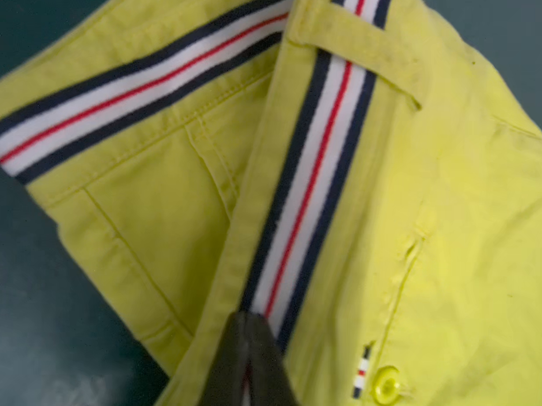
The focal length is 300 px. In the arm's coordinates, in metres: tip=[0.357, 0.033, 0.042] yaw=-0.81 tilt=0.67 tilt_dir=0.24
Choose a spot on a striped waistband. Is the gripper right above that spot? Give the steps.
Striped waistband: pixel (315, 147)
Going straight down, the gripper lands at: (226, 307)
Error right in the picture ≈ 0.023 m
Error up in the picture ≈ 0.058 m
Picture right, in the arm's axes = (cos(yaw), sin(yaw)) = (cos(-0.81), sin(-0.81)) = (0.689, -0.724)
Picture up, in the arm's axes = (-sin(yaw), cos(yaw)) = (0.724, 0.689)
Move = error right × picture right + error up × picture up = 0.023 × (0.689, -0.724) + 0.058 × (0.724, 0.689) = (0.058, 0.023) m
New position = tip + move = (0.357, 0.033) + (0.058, 0.023) = (0.415, 0.056) m
Length of the move = √(0.058² + 0.023²) = 0.062 m
Lined up (within 0.02 m)? 0.062 ≥ 0.02, so no
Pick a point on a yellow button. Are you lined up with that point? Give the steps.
Yellow button: pixel (386, 385)
Going straight down, the gripper lands at: (226, 307)
Error right in the picture ≈ 0.069 m
Error up in the picture ≈ -0.036 m
Picture right, in the arm's axes = (cos(yaw), sin(yaw)) = (cos(-0.81), sin(-0.81)) = (0.689, -0.724)
Picture up, in the arm's axes = (-sin(yaw), cos(yaw)) = (0.724, 0.689)
Move = error right × picture right + error up × picture up = 0.069 × (0.689, -0.724) + (-0.036) × (0.724, 0.689) = (0.021, -0.075) m
New position = tip + move = (0.357, 0.033) + (0.021, -0.075) = (0.378, -0.042) m
Length of the move = √(0.021² + (-0.075)²) = 0.078 m
Lined up (within 0.02 m)? 0.078 ≥ 0.02, so no
